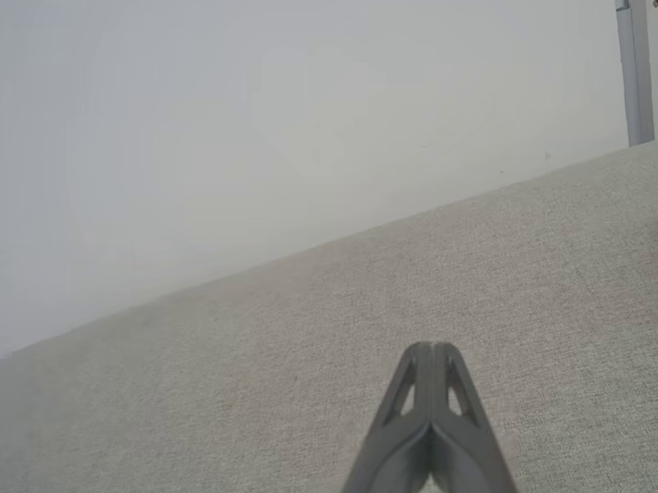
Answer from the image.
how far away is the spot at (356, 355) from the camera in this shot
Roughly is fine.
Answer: Approximately 282 mm
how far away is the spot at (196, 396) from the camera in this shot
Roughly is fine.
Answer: Approximately 326 mm
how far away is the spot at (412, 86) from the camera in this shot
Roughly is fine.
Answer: Approximately 559 mm
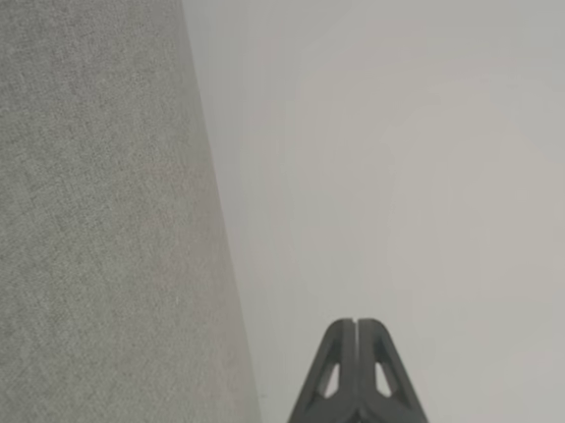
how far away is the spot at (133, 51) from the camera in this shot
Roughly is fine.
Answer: Approximately 289 mm
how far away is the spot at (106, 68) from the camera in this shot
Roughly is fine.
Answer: Approximately 260 mm
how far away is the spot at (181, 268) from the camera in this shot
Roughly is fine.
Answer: Approximately 326 mm
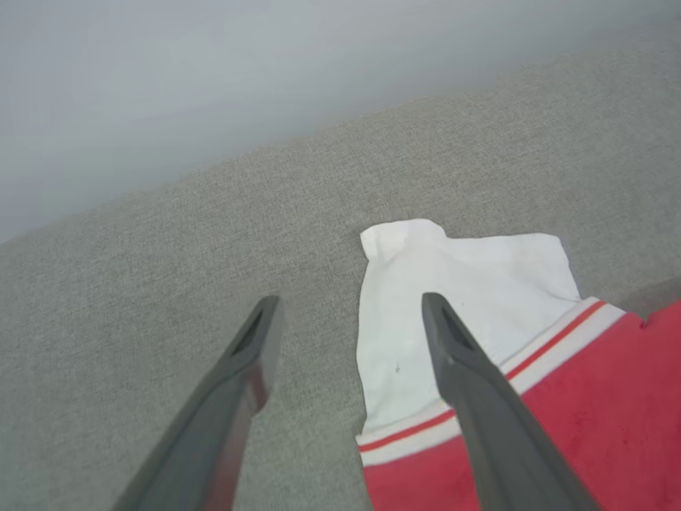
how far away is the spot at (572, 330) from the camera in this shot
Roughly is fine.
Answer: Approximately 204 mm
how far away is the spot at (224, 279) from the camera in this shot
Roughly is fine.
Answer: Approximately 242 mm
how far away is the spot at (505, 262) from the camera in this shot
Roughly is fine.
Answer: Approximately 221 mm
